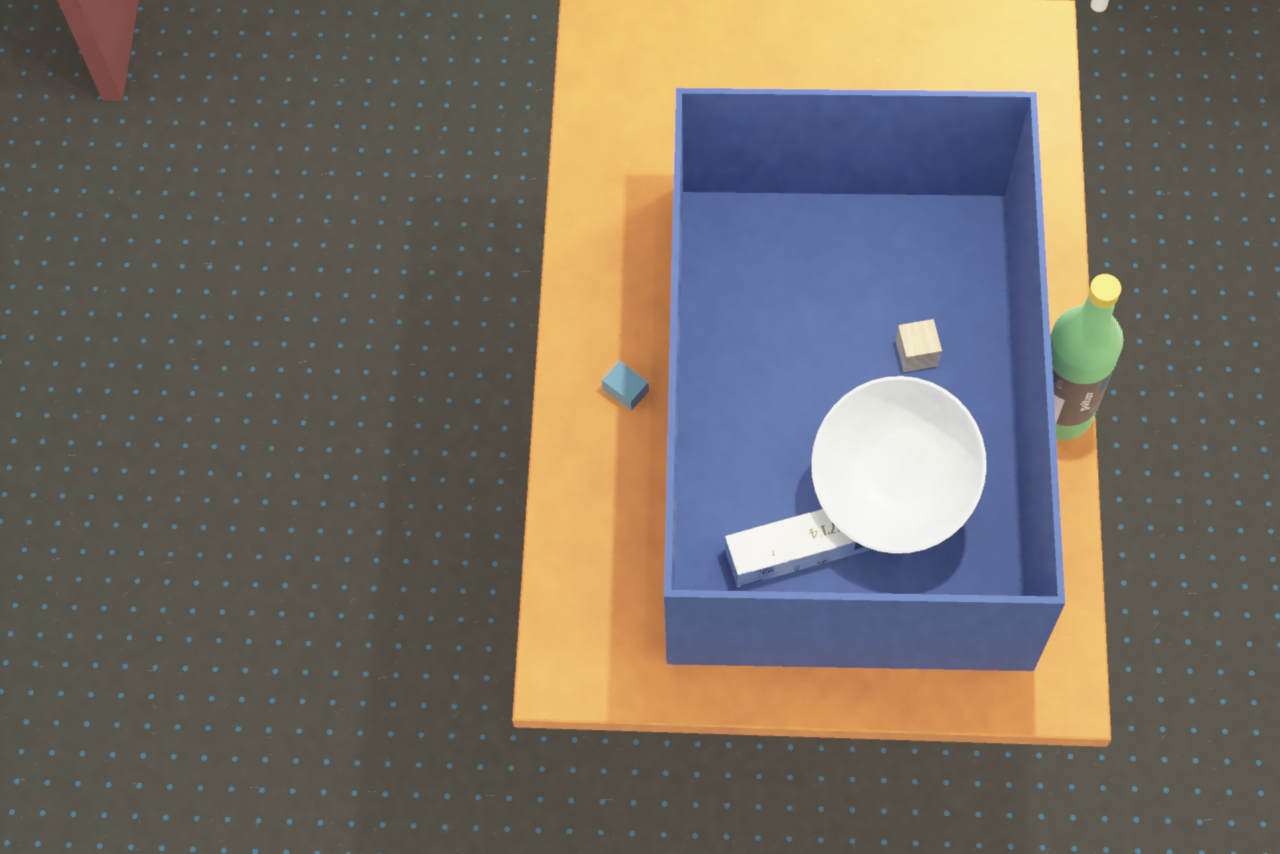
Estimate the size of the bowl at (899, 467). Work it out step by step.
True span ≈ 19.0 cm
Endpoints: (899, 377), (899, 552)
Span in pixels = 552 - 377 = 175 px
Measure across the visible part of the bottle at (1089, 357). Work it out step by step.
True span ≈ 6.9 cm
Endpoints: (1052, 357), (1118, 357)
Span in pixels = 1118 - 1052 = 66 px
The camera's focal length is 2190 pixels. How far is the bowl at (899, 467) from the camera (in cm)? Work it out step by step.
Depth = focal length * true span / span in pixels = 2190 * 19.0 / 175 = 237.8 cm
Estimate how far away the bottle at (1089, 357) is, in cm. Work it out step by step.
Depth = focal length * true span / span in pixels = 2190 * 6.9 / 66 = 229.0 cm
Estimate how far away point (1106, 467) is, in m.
3.449
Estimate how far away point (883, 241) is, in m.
2.599
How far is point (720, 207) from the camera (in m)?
2.622
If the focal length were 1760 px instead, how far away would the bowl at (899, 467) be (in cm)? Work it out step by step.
Depth = focal length * true span / span in pixels = 1760 * 19.0 / 175 = 191.1 cm
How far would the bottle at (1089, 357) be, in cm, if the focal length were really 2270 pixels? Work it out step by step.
Depth = focal length * true span / span in pixels = 2270 * 6.9 / 66 = 237.3 cm
